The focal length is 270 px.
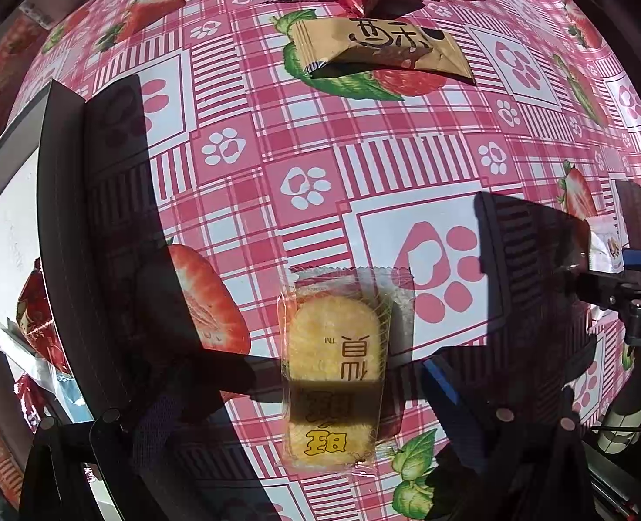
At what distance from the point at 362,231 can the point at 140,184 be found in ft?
0.33

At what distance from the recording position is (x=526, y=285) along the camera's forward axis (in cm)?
11.0

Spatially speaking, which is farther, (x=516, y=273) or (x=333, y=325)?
(x=516, y=273)

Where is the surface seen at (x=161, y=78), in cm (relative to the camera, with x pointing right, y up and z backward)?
(-8.3, 10.1, -10.1)

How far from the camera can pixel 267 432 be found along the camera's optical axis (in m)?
0.10

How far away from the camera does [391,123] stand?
10.6 centimetres

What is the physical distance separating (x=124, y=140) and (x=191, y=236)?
0.07 meters

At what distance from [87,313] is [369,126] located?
149mm

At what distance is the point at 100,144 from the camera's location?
0.323ft

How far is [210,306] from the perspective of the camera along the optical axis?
0.335ft

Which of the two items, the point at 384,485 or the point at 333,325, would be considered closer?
the point at 333,325

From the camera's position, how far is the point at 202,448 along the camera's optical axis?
0.10m

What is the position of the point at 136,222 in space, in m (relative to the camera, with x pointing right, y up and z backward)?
(-0.083, 0.019, -0.100)

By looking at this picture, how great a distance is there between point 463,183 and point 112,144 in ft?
0.57

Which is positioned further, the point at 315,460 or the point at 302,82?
the point at 302,82

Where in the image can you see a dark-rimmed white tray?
(59, 210)

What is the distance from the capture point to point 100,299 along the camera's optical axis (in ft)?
0.31

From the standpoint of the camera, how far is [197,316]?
10.2 centimetres
